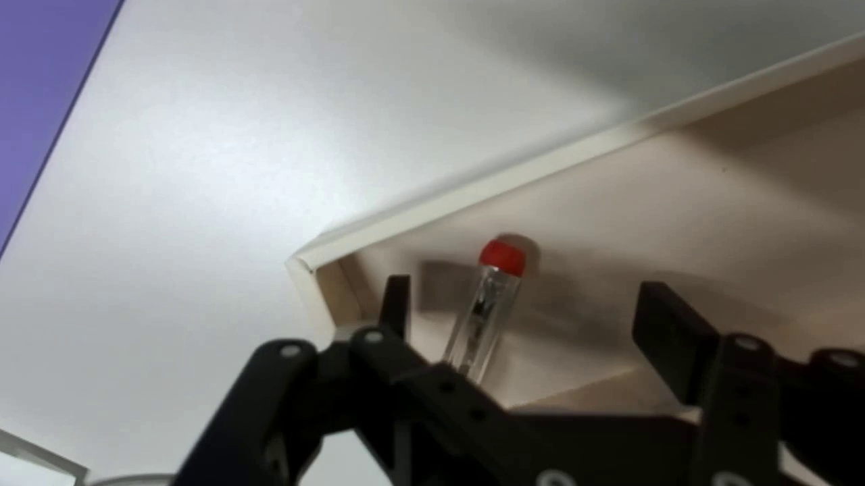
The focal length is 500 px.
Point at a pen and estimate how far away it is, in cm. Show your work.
Position in the image: (483, 314)
Edges: (469, 304), (506, 318)
Size in the image = sqrt((506 - 469)**2 + (318 - 304)**2) = 40 px
Actual size ~ 1.4 cm
Distance from the camera = focal length * actual size / size in the image = 500 * 1.4 / 40 = 17.5 cm
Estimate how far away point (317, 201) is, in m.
0.179
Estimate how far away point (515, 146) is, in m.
0.172
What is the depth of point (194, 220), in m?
0.183
